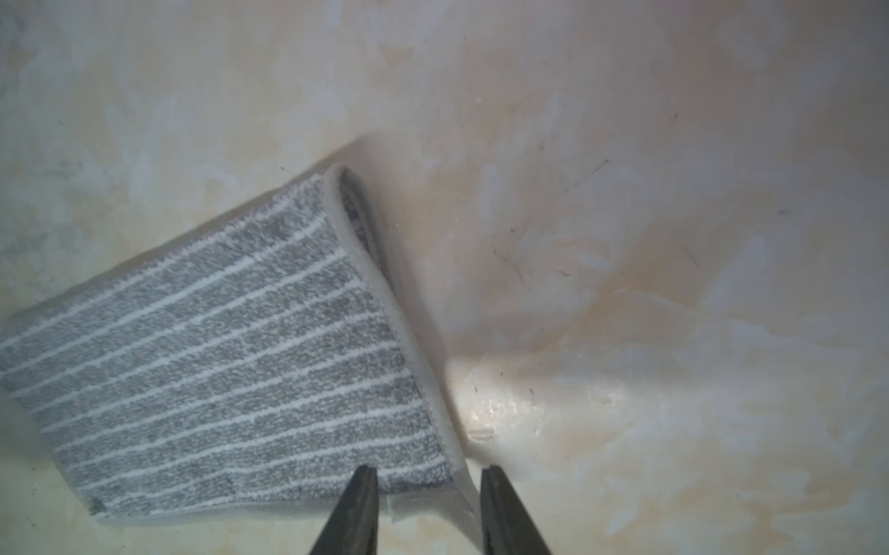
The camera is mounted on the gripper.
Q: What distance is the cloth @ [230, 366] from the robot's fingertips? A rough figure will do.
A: 11 centimetres.
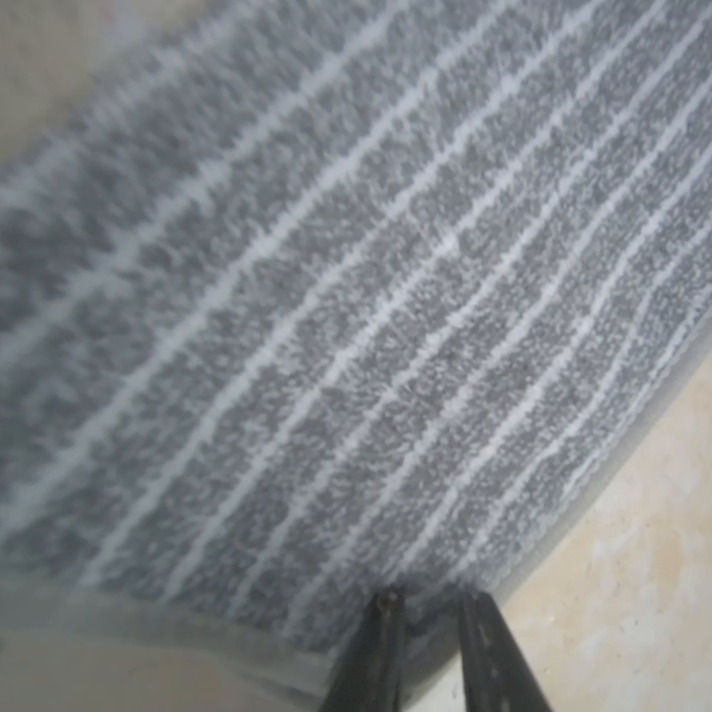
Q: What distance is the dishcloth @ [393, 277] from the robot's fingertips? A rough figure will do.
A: 7 centimetres.
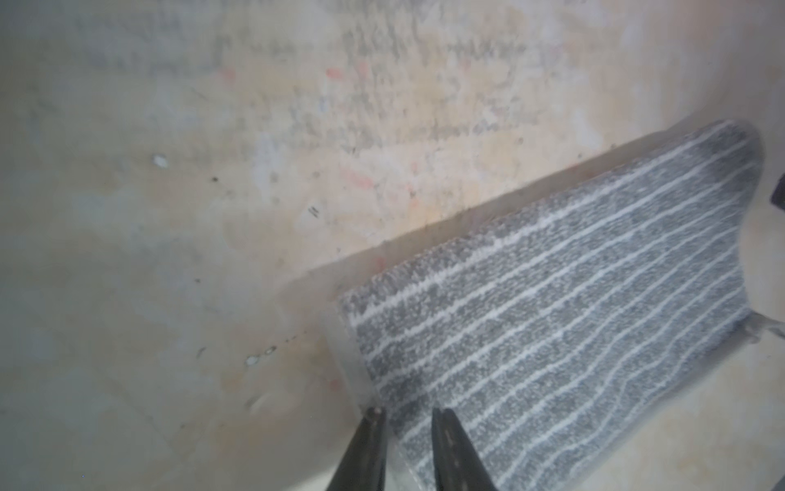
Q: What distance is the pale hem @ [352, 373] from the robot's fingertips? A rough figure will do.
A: 2 centimetres.
